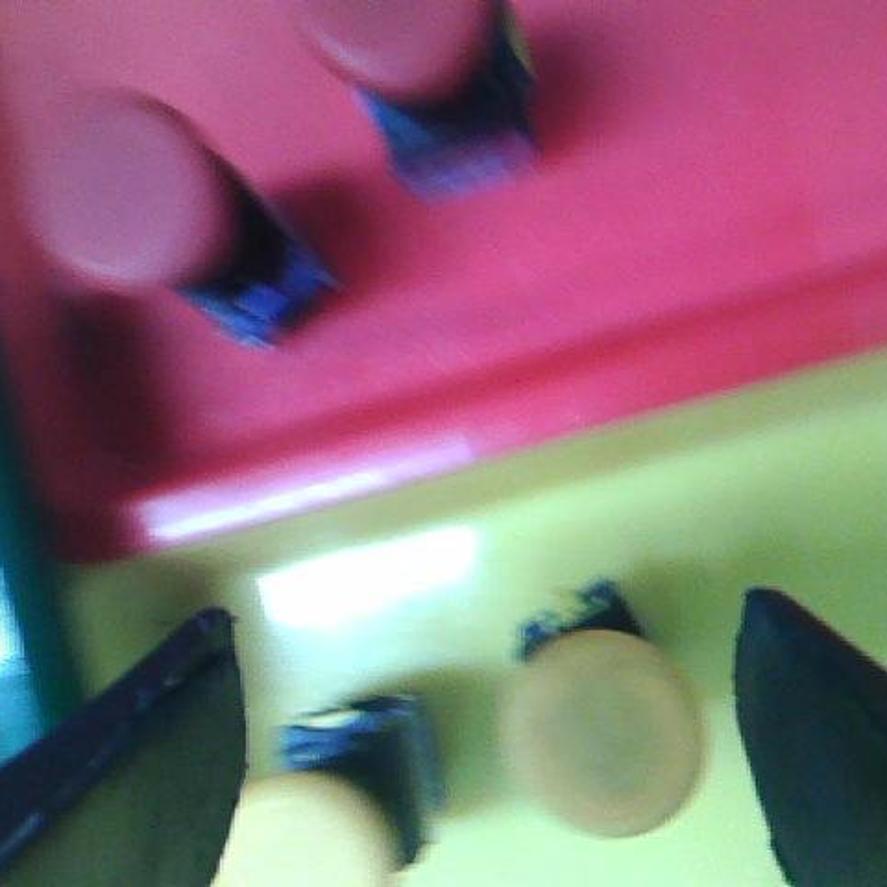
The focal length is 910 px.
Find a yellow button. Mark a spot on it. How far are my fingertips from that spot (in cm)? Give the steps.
Where the fingertips would meet: pixel (503, 671), depth: about 11.7 cm
Yellow button: pixel (603, 721), depth: about 16.8 cm
Ahead = object depth - fingertip depth = 16.8 - 11.7 = 5.1 cm
Right of the fingertips: about 2.0 cm
Down from the fingertips: about 2.3 cm
Distance = sqrt(ahead^2 + right^2 + down^2) = sqrt(5.1^2 + 2.0^2 + 2.3^2) = 5.9 cm
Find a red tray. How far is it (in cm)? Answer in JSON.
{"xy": [775, 189], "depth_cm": 23.9}
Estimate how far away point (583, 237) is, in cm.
24.6
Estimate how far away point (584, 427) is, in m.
0.214
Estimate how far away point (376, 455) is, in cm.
22.0
